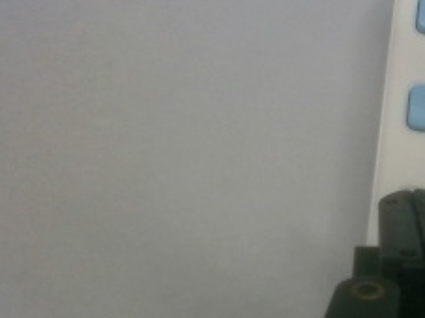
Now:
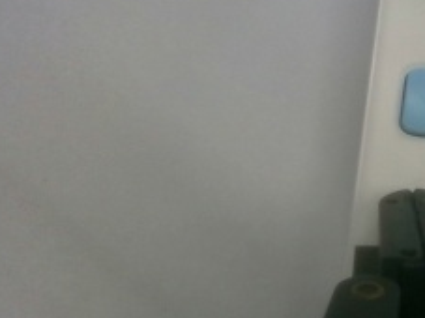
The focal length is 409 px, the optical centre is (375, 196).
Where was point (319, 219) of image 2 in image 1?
[344, 208]
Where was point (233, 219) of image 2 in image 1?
[276, 209]
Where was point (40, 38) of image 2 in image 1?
[140, 79]
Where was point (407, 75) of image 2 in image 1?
[410, 89]
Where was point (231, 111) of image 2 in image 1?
[277, 128]
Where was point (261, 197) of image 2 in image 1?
[298, 191]
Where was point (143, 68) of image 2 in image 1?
[213, 98]
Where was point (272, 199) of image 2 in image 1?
[307, 193]
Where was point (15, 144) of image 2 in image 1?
[114, 154]
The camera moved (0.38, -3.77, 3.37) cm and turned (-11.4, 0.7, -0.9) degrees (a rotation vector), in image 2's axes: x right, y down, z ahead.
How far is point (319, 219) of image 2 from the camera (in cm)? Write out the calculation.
Match in image 1: (344, 208)
Lens distortion: small
Corrected for the turn = (344, 208) rotated by (11.4, -0.7, 0.9) degrees = (339, 125)
Shift in y = 125 - 219 = -94 px
Pixels from centre = 125 - 196 = -71 px
Depth = (focal length * move down - pixels from centre * move ahead) / shift = (409 * (-3.77) - (-71) * 3.37) / (-94) = (-1541.93 - (-239.27)) / (-94) = -1302.66 / (-94) = 13.9 cm
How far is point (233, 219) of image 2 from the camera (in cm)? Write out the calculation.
Match in image 1: (276, 209)
Lens distortion: small
Corrected for the turn = (276, 209) rotated by (11.4, -0.7, 0.9) degrees = (270, 125)
Shift in y = 125 - 219 = -94 px
Pixels from centre = 125 - 196 = -71 px
Depth = (focal length * move down - pixels from centre * move ahead) / shift = (409 * (-3.77) - (-71) * 3.37) / (-94) = (-1541.93 - (-239.27)) / (-94) = -1302.66 / (-94) = 13.9 cm
